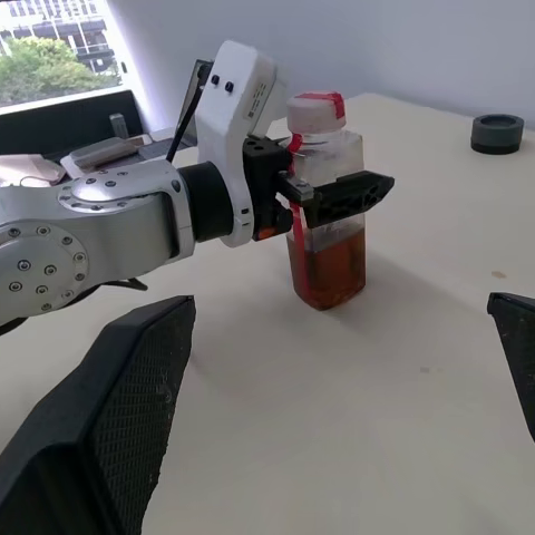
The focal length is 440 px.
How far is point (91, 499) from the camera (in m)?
0.059
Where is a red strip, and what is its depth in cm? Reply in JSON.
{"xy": [334, 97], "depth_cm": 28.6}
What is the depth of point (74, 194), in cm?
24.1
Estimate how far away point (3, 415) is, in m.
0.292
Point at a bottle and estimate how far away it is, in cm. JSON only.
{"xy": [328, 255], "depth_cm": 32.8}
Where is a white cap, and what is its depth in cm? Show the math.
Pixel: (315, 112)
Opposite edges: (288, 112), (344, 112)
Size in pixels = 344 - 288 = 56 px
Actual size ≈ 3.8 cm
Depth = focal length · actual size / size in pixels = 440 · 3.8 / 56 = 29.9 cm
